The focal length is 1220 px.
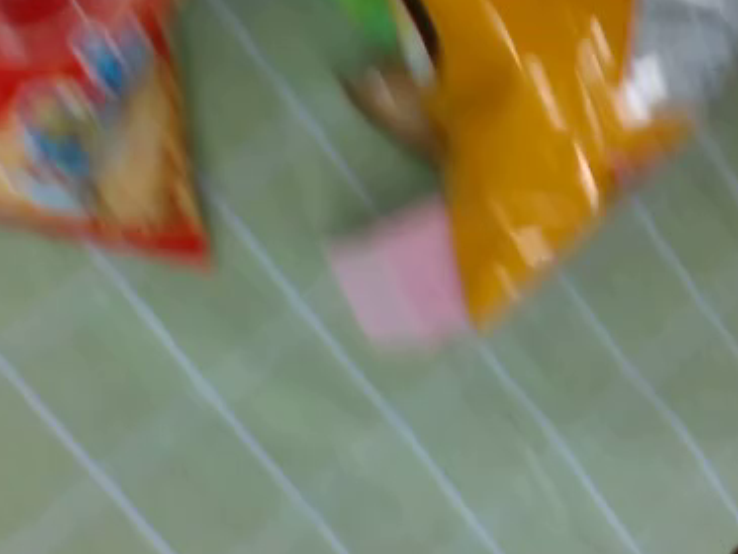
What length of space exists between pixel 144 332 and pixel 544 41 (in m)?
0.142

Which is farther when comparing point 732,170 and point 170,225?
point 732,170

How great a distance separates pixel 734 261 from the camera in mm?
458

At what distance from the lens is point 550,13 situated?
319 mm

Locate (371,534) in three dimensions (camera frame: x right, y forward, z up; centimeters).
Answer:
(0.1, 38.7, -8.2)

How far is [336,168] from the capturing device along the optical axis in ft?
1.288

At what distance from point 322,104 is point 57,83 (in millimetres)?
117

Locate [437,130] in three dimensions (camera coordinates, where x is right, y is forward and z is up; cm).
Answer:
(2.1, 37.2, 4.4)

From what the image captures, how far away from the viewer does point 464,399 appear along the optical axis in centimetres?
40.4

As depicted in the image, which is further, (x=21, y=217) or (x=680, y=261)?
(x=680, y=261)

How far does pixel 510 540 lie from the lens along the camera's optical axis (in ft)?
1.338

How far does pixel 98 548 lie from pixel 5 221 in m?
0.098

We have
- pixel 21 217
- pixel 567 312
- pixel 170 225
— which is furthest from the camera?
pixel 567 312

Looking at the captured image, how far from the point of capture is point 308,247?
386mm

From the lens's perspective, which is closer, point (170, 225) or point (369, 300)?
point (170, 225)

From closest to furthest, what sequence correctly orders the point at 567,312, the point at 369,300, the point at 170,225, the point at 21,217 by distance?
the point at 21,217, the point at 170,225, the point at 369,300, the point at 567,312

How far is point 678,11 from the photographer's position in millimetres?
312

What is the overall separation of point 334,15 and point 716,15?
0.132 m

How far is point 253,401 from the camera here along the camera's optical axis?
1.228 ft

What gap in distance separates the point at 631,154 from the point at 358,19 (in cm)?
11.1

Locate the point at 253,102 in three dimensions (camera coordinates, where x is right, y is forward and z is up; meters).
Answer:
(-0.036, 0.384, 0.055)

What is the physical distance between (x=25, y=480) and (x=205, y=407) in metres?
0.056

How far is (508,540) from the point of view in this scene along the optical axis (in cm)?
40.7
